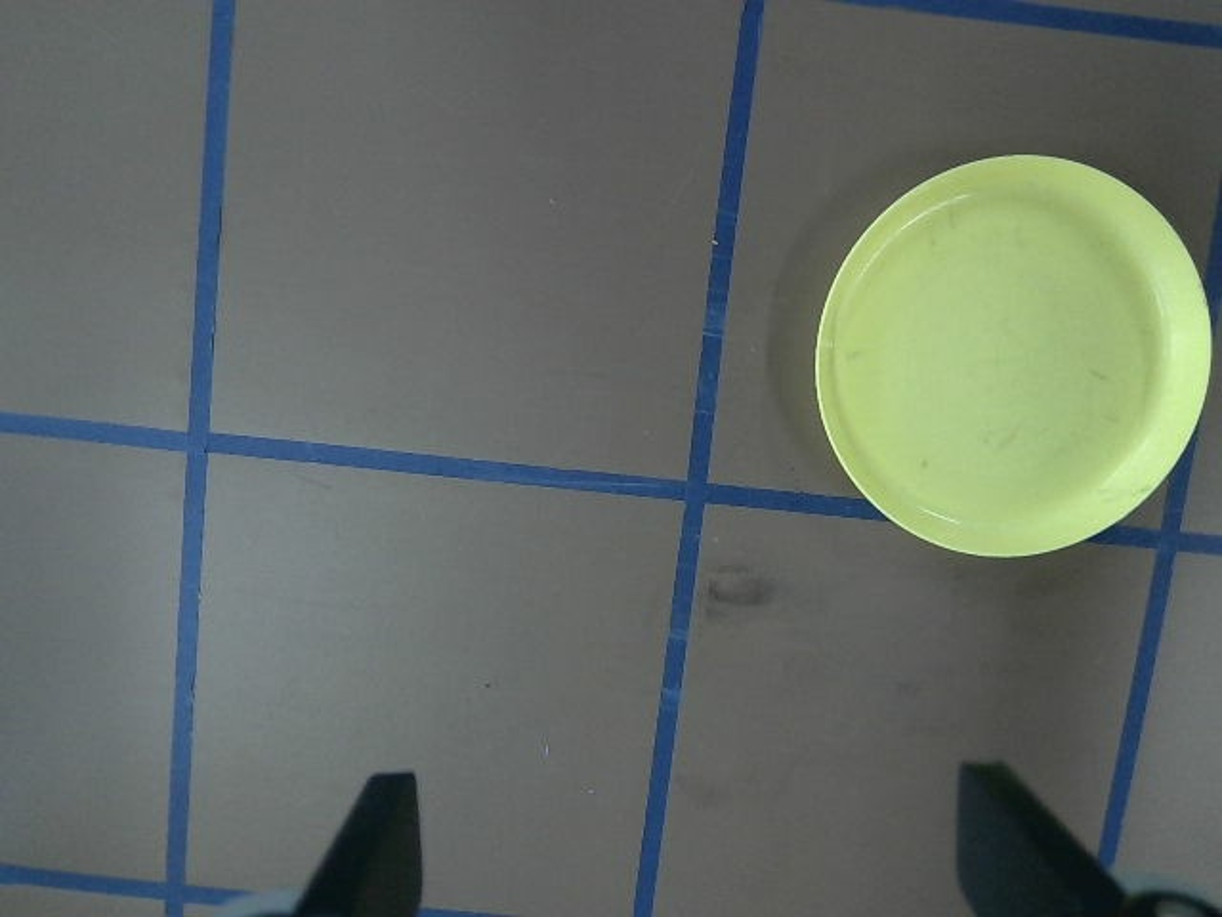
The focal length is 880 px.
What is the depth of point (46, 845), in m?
0.456
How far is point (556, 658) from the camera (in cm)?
44.4
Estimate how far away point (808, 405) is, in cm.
42.9
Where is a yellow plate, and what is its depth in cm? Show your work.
Pixel: (1012, 354)
Edge pixels: (871, 499), (1157, 212)
Size in the image = sqrt((1157 - 871)^2 + (499 - 212)^2) = 405 px
Real size: about 18.4 cm
Depth = focal length * real size / size in the image = 880 * 18.4 / 405 = 40.0 cm
